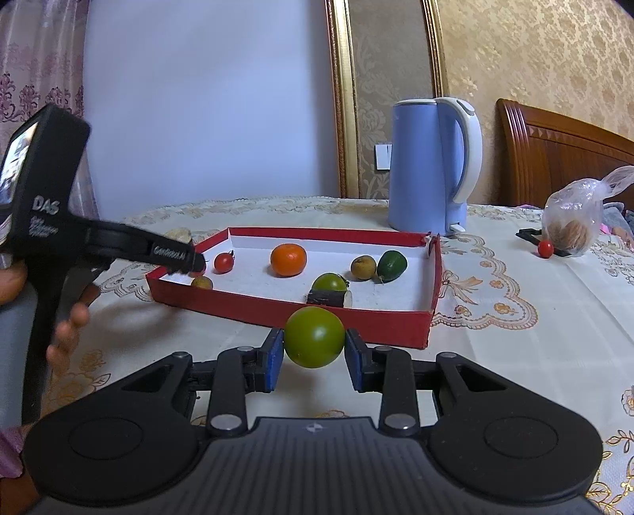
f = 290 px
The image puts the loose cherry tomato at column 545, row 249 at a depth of 0.347 meters.
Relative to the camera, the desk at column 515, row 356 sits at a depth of 0.192 meters.
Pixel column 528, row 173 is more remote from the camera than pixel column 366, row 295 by 0.539 meters.
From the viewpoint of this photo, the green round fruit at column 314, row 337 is 0.132 meters away.
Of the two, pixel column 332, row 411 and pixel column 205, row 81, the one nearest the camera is pixel column 332, row 411.
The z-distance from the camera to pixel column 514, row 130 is 0.824 meters.
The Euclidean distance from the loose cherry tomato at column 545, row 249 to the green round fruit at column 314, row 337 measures 0.414 meters.
